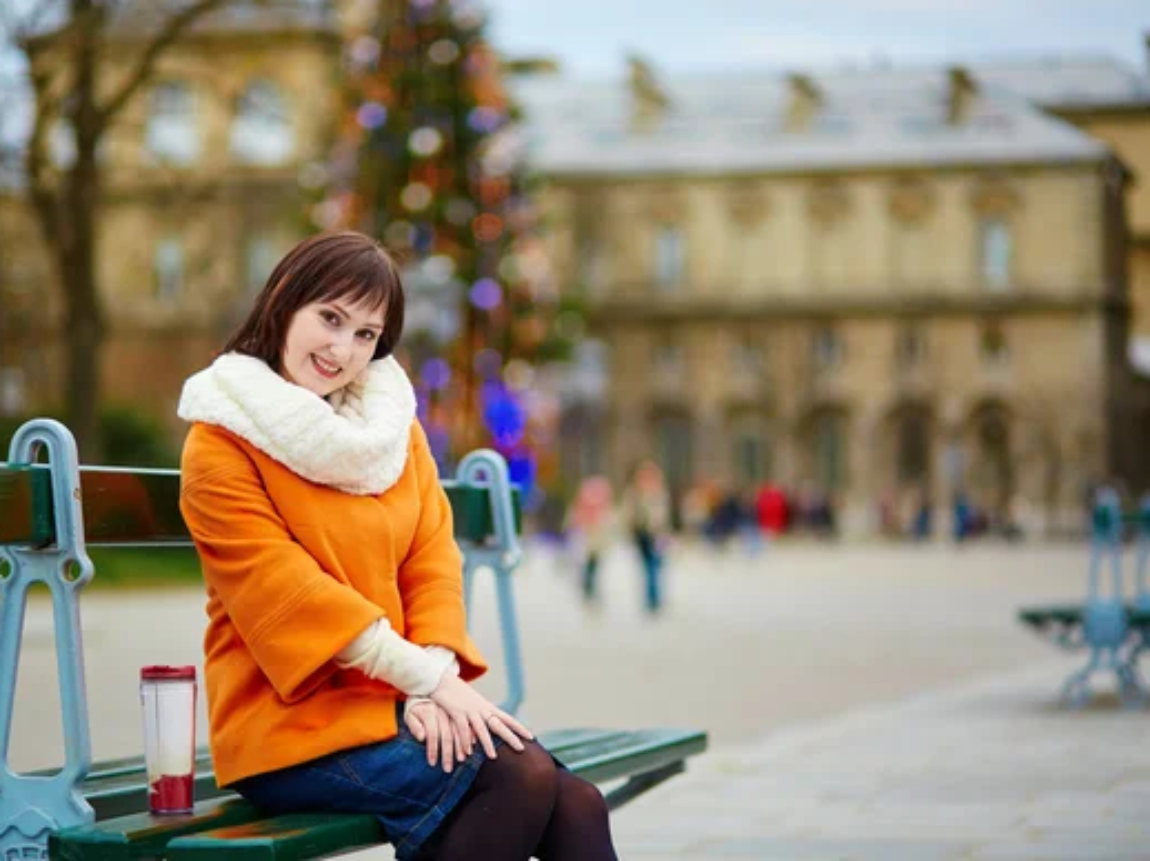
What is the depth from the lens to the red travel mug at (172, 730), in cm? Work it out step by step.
Edge pixels: (168, 664), (168, 815)
Actual span across the view ≈ 26.4 cm
Apparent span = 815 − 664 = 151 px
Focal length ≈ 2380 px
Depth = focal length × actual span / apparent span = 2380 × 26.4 / 151 = 416.1 cm
